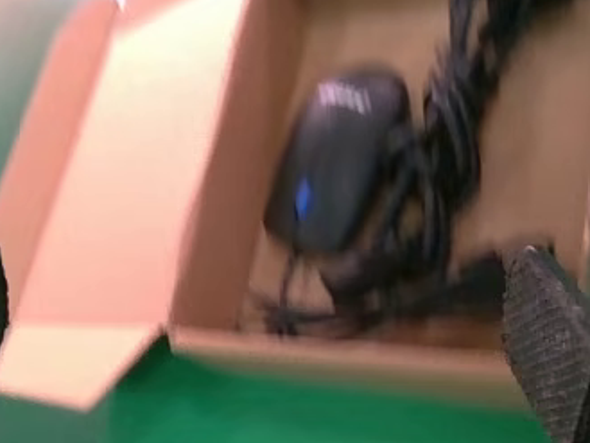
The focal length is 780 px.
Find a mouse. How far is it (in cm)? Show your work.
Pixel: (338, 149)
Edges: (287, 242), (388, 69)
Size in the image = √((388 − 287)² + (242 − 69)²) = 200 px
Physical size ≈ 10.7 cm
Depth = focal length × physical size / size in the image = 780 × 10.7 / 200 = 41.7 cm
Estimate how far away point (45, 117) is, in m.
0.572
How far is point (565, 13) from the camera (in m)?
0.383
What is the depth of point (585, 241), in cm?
30.6
